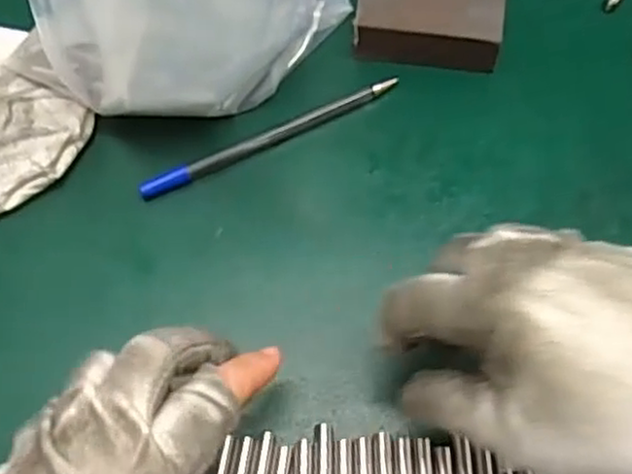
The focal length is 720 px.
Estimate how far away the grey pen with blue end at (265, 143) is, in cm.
36.1
